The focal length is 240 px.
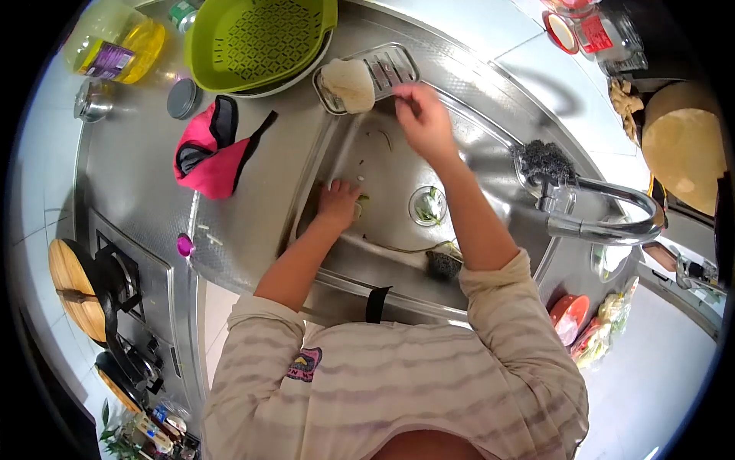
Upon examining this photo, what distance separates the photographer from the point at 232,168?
336mm

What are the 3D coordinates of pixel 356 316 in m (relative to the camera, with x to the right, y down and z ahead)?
(-0.032, 0.172, 0.454)

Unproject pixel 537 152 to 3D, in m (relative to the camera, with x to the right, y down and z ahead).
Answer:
(0.330, -0.158, 0.371)

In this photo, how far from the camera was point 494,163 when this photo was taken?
0.56 m

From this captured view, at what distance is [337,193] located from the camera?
1.552 feet

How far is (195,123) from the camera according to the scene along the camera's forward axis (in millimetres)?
300

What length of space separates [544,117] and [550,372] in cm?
49.4

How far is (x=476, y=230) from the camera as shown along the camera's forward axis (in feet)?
1.00

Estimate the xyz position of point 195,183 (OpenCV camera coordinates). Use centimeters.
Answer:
(-29.8, -8.0, 30.9)

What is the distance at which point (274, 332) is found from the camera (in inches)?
9.96

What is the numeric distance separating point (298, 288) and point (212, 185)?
0.23 meters

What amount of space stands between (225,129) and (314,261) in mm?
283

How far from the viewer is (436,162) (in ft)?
0.94

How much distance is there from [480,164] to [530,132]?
0.19m

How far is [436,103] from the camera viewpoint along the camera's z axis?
0.887 ft

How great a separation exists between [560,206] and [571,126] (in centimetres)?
21.1

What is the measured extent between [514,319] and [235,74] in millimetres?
539

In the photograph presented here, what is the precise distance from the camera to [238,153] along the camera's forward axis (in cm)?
33.2
